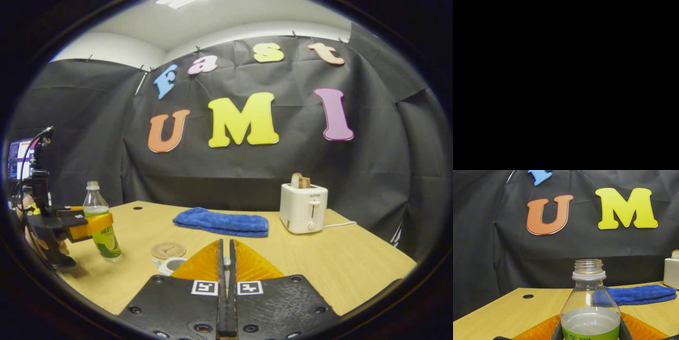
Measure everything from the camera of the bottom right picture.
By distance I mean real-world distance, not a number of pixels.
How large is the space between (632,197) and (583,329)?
0.755m

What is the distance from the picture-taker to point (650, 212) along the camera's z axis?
22.12 inches

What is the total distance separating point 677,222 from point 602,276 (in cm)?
80.1

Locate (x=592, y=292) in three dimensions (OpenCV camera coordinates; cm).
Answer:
(2.3, 3.7, 10.5)

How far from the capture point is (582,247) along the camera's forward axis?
63.4 cm

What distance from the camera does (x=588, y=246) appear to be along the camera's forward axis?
2.060 feet

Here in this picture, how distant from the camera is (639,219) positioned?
575mm

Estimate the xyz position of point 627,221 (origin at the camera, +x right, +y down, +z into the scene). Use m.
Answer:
(0.314, -0.210, 0.588)

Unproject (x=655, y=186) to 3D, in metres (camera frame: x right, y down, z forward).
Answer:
(0.544, -0.532, 0.555)

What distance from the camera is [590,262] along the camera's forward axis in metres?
0.111

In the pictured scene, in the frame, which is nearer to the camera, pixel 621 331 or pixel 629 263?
pixel 621 331

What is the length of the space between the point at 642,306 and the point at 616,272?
29.5cm

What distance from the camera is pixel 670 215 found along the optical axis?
1.744ft

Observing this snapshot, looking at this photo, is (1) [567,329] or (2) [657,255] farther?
(2) [657,255]

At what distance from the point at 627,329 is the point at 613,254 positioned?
1.797ft

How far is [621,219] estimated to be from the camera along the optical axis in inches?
23.38

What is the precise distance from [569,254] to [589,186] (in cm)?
46.5

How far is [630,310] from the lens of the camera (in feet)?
1.008

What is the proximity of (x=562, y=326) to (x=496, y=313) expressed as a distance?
14.93 inches

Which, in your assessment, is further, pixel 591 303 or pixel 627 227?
pixel 627 227

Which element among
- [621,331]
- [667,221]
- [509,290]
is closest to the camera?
[621,331]

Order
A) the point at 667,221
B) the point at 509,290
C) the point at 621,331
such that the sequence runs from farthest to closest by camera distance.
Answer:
the point at 509,290, the point at 667,221, the point at 621,331

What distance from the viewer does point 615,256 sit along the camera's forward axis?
1.945 feet
